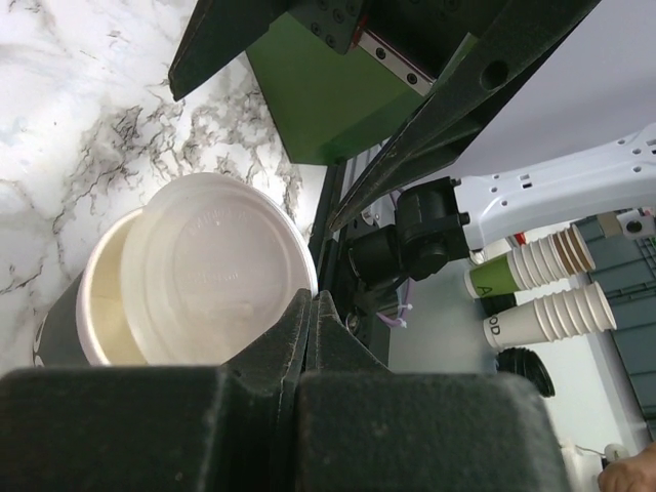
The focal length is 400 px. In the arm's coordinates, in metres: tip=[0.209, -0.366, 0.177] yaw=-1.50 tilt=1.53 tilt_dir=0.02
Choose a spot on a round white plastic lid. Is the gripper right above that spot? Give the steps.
Round white plastic lid: pixel (215, 261)
Where the gripper would land: (112, 388)
Gap right in the picture ≈ -0.023 m, after correcting for the viewing angle (in raw pixels, the point is right of the landing spot)
Gap up in the picture ≈ 0.022 m
Picture right, in the arm's axes = (cos(yaw), sin(yaw)) = (cos(-1.50), sin(-1.50)) = (0.071, -0.997)
Picture up, in the arm's axes = (-sin(yaw), cos(yaw)) = (0.997, 0.071)
Move = gap right × picture right + gap up × picture up = -0.023 × (0.071, -0.997) + 0.022 × (0.997, 0.071) = (0.020, 0.024) m
Target = tip + move = (0.209, -0.366) + (0.020, 0.024) = (0.229, -0.342) m
Length of the move = √(0.020² + 0.024²) = 0.031 m
Lined up (within 0.02 m)? 0.031 ≥ 0.02, so no
